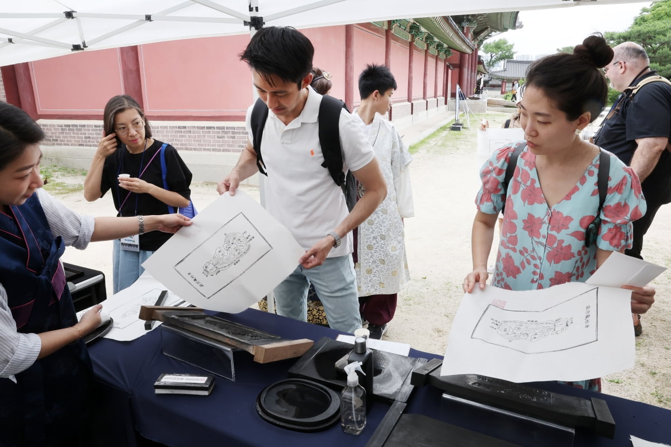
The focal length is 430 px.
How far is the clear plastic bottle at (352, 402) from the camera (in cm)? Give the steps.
Opposite edges: (353, 361), (353, 434)
Real size ≈ 16.7 cm
Apparent size = 434 − 361 = 73 px
Depth = focal length × real size ÷ apparent size = 430 × 16.7 ÷ 73 = 98.4 cm
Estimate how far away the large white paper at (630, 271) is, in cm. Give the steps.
Opposite edges: (586, 282), (665, 268)
Real size ≈ 18.3 cm
Apparent size = √((665 − 586)² + (282 − 268)²) = 80 px
Depth = focal length × real size ÷ apparent size = 430 × 18.3 ÷ 80 = 98.4 cm
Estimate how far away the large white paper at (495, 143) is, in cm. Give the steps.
Opposite edges: (478, 156), (522, 130)
Real size ≈ 36.7 cm
Apparent size = √((522 − 478)² + (156 − 130)²) = 51 px
Depth = focal length × real size ÷ apparent size = 430 × 36.7 ÷ 51 = 309.4 cm
